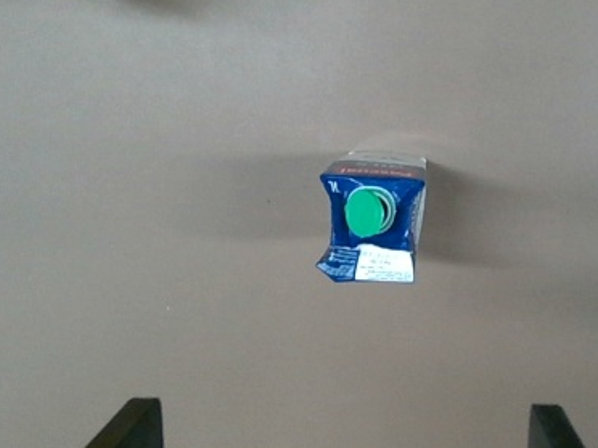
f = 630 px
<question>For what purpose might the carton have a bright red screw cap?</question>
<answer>The cap on the carton is green rather than red.</answer>
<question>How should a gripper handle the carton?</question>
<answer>Gently by its sides, keeping it upright</answer>
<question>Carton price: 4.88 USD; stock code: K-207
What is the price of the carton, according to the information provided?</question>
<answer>4.88 USD</answer>
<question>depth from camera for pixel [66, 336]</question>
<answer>I'd say 70 centimetres.</answer>
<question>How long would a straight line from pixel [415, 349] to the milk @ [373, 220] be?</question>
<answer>That's roughly 27 centimetres.</answer>
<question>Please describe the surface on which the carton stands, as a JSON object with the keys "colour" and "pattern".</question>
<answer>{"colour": "greyish beige", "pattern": "plain"}</answer>
